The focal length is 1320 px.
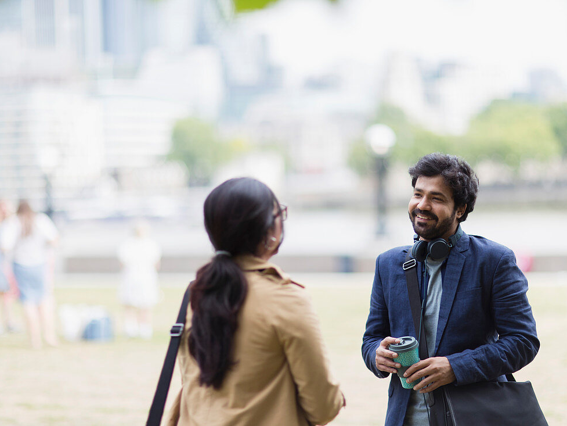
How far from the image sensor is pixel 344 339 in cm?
1607

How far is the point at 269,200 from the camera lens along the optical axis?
10.6 ft

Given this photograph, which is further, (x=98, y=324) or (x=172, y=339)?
(x=98, y=324)

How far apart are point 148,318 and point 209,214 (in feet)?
45.3

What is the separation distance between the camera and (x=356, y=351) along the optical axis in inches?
580

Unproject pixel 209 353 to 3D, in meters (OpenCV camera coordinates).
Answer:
(-0.17, 0.33, 3.10)

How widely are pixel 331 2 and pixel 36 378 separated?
34.6 feet

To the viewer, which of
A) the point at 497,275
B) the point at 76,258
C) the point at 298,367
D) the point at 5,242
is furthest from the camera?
the point at 76,258

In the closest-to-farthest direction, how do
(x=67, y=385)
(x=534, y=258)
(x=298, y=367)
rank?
(x=298, y=367), (x=67, y=385), (x=534, y=258)

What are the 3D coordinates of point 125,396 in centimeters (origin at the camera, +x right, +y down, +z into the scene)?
(-134, 155, 1120)

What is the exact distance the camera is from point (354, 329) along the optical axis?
1749cm

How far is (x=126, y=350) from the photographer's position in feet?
49.5

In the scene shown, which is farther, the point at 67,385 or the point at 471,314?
the point at 67,385

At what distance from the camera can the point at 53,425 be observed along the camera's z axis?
378 inches

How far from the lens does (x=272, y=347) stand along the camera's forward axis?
3.12 m

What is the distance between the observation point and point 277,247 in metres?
3.35

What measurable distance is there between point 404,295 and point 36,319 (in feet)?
39.0

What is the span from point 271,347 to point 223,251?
274mm

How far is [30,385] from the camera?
1199 cm

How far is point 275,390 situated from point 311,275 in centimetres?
2684

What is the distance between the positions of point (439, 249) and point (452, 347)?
282 millimetres

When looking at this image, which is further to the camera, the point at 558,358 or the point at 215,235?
the point at 558,358

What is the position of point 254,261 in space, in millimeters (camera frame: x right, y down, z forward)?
(-71, 118, 3243)
